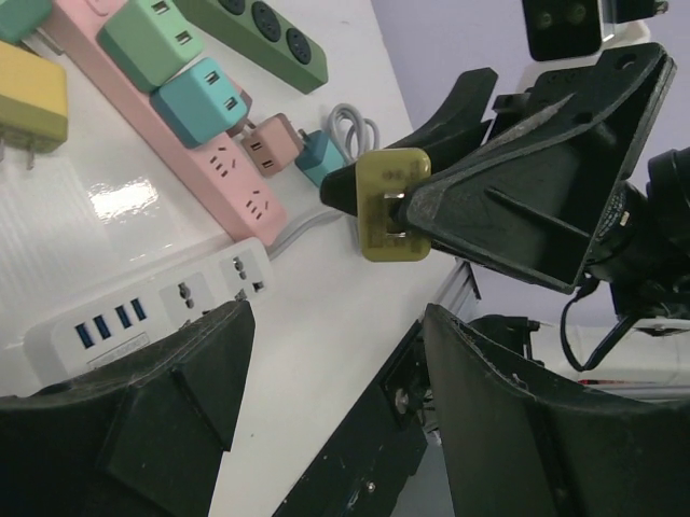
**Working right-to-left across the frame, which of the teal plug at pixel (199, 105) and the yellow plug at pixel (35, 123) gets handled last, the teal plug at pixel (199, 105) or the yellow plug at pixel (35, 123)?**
The yellow plug

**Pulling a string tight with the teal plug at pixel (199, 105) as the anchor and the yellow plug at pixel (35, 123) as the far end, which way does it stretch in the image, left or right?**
Left

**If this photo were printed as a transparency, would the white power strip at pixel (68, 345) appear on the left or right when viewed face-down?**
Right

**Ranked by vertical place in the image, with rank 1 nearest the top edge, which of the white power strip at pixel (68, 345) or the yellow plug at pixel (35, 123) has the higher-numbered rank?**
The white power strip

